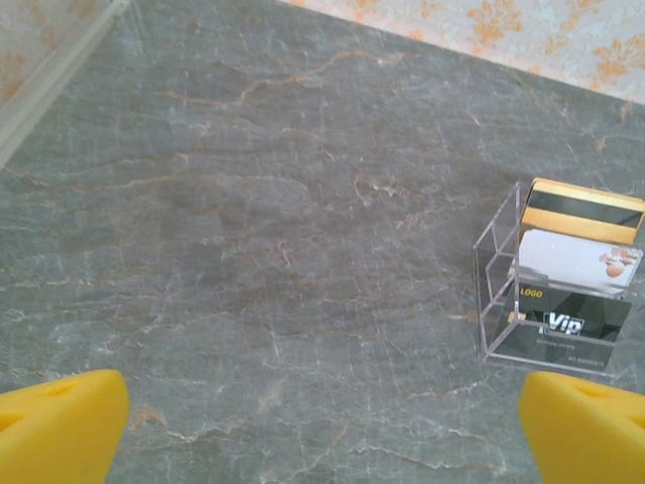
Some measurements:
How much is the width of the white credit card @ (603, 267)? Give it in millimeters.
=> 33 mm
